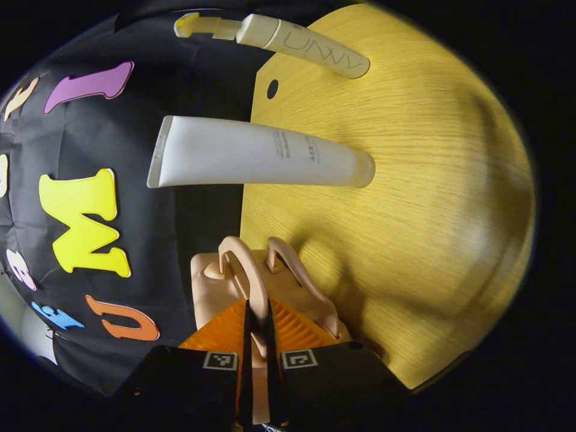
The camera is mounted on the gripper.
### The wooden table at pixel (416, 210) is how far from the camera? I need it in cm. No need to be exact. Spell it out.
fourteen centimetres

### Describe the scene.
A gripper with orange fingers is at a pinkish-beige item with handles on a light wood-grain surface. Two whitish tubes stand nearby, one of them with a yellow tip. Behind them is a dark covering decorated with colorful letters.

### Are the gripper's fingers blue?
No, the gripper's fingers are orange.

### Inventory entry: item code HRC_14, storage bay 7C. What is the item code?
HRC_14

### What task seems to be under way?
The gripper seems to be grasping the handle of a small pinkish-beige bag or basket.

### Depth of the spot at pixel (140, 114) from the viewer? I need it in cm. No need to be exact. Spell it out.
twenty-nine centimetres

